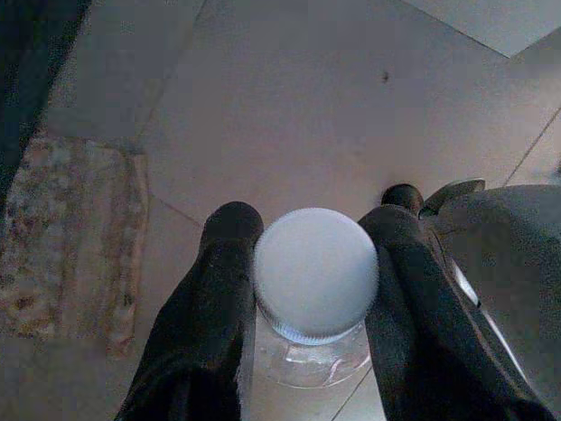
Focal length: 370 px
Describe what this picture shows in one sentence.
Seen from above, a dark two-fingered gripper has a clear container with a white lid between its fingers, over a tiled floor with a patterned mat to the left.

Depth to the surface at column 399, row 112, please. [centimeters] No need to be exact.
Roughly 58 centimeters.

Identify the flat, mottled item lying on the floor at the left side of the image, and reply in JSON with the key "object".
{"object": "mat"}

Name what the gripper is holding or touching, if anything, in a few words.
A clear container with a white lid

Check which of the surface at column 416, row 82 and the white cap at column 315, row 273 is farther from the camera.
That would be the surface at column 416, row 82.

Need to know the nearer one: the speckled mat at column 63, row 237 or the surface at column 518, row 42.
I'd say the surface at column 518, row 42.

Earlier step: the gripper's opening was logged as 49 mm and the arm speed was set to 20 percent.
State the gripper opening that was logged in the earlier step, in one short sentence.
The gripper opening was logged as 49 mm.

